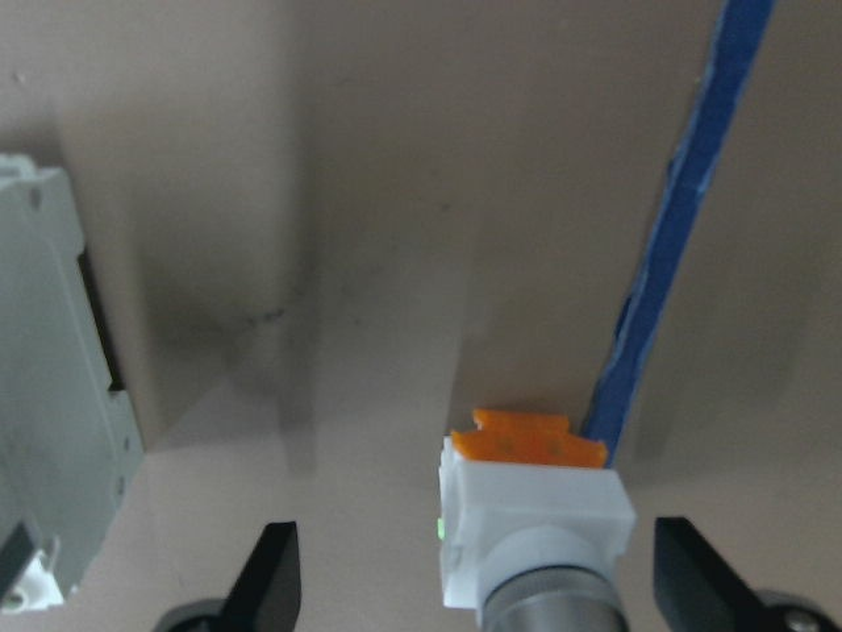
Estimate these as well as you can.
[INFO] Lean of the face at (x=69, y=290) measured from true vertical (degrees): 2
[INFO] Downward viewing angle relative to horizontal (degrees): 62
